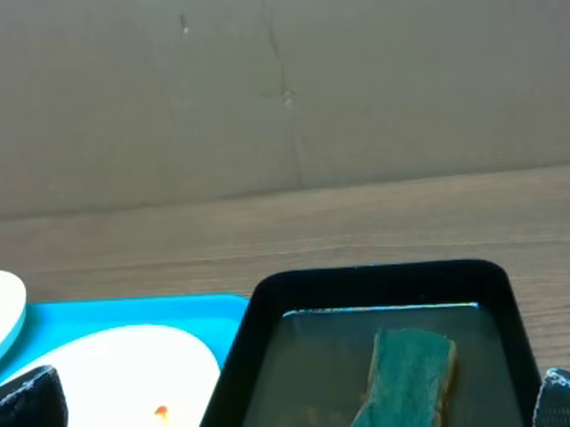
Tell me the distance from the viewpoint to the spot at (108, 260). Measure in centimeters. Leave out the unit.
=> 58.0
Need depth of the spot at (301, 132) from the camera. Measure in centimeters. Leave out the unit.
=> 61.8
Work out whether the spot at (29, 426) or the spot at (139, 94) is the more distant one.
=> spot at (139, 94)
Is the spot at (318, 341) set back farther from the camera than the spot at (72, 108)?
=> no
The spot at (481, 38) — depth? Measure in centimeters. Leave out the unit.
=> 52.7
